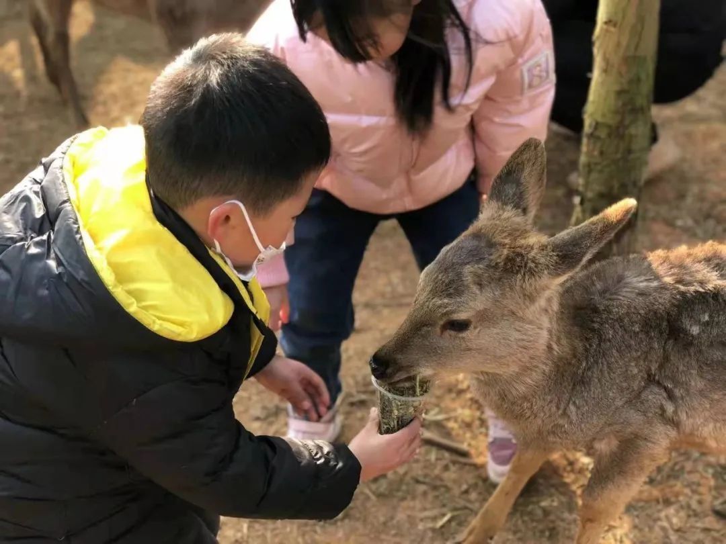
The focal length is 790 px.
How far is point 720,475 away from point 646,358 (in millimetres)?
952

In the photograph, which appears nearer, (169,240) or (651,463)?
(169,240)

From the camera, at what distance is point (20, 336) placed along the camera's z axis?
5.41 ft

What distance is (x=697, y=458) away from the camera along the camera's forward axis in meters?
3.05

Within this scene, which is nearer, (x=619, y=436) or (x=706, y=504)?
(x=619, y=436)

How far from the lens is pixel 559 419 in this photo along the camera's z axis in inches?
95.8

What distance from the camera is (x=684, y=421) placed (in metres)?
2.38

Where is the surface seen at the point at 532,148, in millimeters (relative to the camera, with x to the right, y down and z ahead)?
(506, -368, 2348)

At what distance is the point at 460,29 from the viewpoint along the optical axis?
93.0 inches

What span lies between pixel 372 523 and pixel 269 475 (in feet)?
3.86

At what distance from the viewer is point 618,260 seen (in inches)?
99.5

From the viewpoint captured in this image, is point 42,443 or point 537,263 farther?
point 537,263

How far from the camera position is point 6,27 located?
6.46 meters

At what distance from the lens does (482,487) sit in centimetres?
304

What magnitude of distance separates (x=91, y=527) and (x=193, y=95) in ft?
3.65

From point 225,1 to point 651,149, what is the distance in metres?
2.82

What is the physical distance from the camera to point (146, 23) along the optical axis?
658 centimetres

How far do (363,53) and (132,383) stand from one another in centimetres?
104

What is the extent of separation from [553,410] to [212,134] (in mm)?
1406

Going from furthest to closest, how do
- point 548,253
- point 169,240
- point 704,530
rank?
point 704,530 → point 548,253 → point 169,240

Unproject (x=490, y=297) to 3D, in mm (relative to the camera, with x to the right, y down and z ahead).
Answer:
(353, 70, 2184)

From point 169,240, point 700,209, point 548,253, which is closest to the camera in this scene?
point 169,240

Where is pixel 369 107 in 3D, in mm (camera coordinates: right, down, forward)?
(20, -519, 2486)
